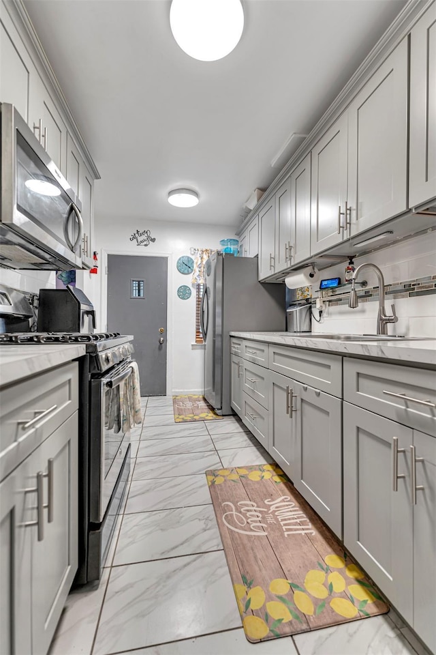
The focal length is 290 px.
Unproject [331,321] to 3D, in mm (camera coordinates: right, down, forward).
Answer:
(925, -53, 2348)

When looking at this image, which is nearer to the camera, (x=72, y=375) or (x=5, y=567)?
(x=5, y=567)

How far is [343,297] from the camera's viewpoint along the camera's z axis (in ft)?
7.21

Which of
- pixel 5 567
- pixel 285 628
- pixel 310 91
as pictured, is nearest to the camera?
pixel 5 567

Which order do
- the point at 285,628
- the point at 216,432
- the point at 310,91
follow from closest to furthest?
the point at 285,628 < the point at 310,91 < the point at 216,432

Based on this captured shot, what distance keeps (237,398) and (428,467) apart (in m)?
2.11

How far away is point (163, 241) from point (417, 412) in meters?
3.80

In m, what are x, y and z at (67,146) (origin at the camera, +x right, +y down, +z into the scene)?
(-1.07, -1.29, 2.05)

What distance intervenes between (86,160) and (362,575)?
323cm

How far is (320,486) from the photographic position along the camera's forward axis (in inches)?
50.1

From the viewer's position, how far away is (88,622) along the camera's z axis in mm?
917

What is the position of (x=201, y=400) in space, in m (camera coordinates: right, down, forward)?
(-0.22, 0.95, 3.78)

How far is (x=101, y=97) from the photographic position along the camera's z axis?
1906 millimetres

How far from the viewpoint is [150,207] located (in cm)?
364

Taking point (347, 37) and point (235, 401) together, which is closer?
point (347, 37)

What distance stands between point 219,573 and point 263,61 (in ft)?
8.23

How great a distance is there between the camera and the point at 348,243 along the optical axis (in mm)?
1740

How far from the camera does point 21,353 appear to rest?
716 mm

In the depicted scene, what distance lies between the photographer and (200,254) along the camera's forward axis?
4133 mm

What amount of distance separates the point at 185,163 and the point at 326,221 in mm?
1504

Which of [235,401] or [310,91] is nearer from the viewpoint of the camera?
[310,91]

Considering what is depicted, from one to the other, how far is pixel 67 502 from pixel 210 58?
203 centimetres

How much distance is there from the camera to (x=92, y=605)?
98cm
